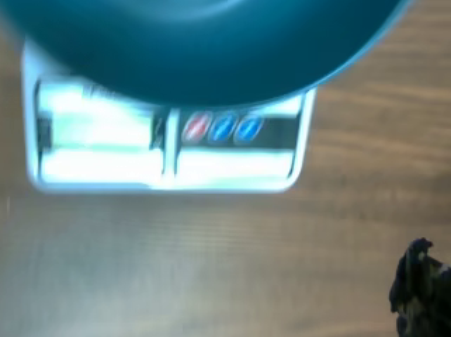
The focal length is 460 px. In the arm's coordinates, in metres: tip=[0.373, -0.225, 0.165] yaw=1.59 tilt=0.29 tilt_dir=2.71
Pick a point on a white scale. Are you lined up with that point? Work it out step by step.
White scale: at (113, 142)
Going straight down, the gripper lands at: (146, 121)
Gap right in the picture ≈ -0.018 m
Gap up in the picture ≈ -0.012 m
Picture right, in the arm's axes = (cos(yaw), sin(yaw)) = (cos(1.59), sin(1.59)) = (-0.019, 1.000)
Picture up, in the arm's axes = (-sin(yaw), cos(yaw)) = (-1.000, -0.019)
Move = gap right · picture right + gap up · picture up = -0.018 · (-0.019, 1.000) + (-0.012) · (-1.000, -0.019) = (0.012, -0.018) m
Goal = tip + move = (0.373, -0.225) + (0.012, -0.018) = (0.385, -0.243) m
Length of the move = √(0.012² + (-0.018)²) = 0.022 m
Lined up (within 0.02 m)? 0.022 ≥ 0.02, so no
